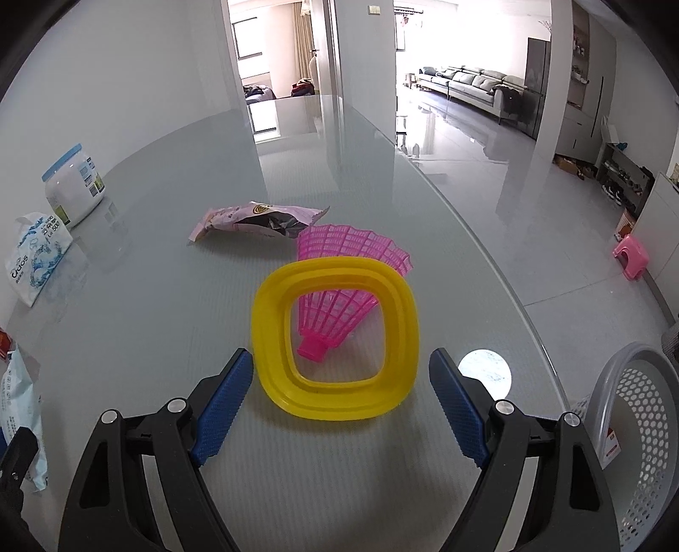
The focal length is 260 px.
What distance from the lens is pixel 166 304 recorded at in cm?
17.4

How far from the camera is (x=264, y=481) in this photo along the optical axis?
0.099 metres

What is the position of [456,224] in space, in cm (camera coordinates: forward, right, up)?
(20.7, 10.1, 5.7)

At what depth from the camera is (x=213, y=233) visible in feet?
0.735

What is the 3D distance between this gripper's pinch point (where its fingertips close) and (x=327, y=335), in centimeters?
1.6

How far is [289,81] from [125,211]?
5.698 m

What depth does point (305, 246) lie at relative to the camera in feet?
0.474

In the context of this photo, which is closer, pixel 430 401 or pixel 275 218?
pixel 430 401

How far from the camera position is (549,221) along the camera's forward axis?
4.576 ft

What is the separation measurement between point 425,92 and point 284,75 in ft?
10.177

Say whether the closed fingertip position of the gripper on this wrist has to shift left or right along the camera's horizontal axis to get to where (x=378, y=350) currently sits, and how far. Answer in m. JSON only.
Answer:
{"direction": "right", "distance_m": 0.020}

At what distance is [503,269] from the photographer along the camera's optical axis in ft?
3.762

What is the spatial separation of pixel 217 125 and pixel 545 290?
1557mm

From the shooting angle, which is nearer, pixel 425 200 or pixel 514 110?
pixel 425 200

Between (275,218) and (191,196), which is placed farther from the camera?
(191,196)

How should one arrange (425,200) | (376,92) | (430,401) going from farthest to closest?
(376,92) → (425,200) → (430,401)

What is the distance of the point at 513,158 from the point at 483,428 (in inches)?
120.30

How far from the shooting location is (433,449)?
0.105 meters

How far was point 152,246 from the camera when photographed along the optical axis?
0.226 metres

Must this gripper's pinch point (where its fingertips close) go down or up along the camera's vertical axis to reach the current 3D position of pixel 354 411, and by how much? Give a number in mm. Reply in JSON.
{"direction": "down", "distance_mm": 20}

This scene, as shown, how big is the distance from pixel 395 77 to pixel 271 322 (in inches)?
87.84

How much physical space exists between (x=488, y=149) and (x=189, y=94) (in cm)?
283.5

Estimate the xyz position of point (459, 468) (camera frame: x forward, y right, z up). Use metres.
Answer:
(0.096, 0.058, -0.087)

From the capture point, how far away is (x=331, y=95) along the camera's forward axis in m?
0.650

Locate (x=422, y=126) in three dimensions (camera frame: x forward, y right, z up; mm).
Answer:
(2606, 993, 1977)

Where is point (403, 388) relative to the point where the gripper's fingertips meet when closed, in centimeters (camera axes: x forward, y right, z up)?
(-1.9, 2.7, -0.8)

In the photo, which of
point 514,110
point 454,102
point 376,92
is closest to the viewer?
point 376,92
